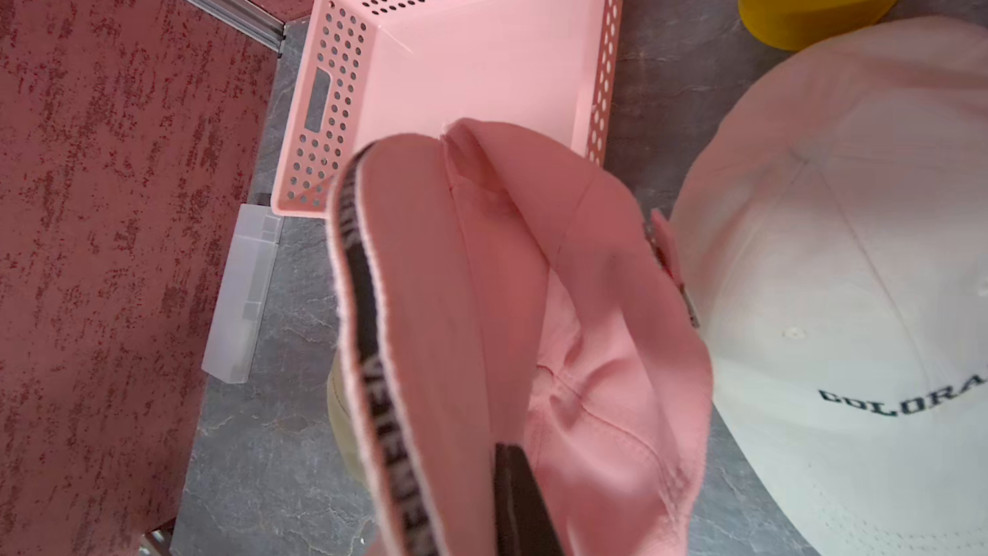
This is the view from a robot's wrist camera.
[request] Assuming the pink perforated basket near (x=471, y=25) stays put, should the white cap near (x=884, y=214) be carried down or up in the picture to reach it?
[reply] Up
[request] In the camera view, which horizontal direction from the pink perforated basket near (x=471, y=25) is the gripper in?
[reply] Right
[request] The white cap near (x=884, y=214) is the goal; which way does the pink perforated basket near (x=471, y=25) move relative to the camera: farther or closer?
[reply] Closer
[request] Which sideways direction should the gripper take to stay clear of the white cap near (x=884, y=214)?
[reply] Left
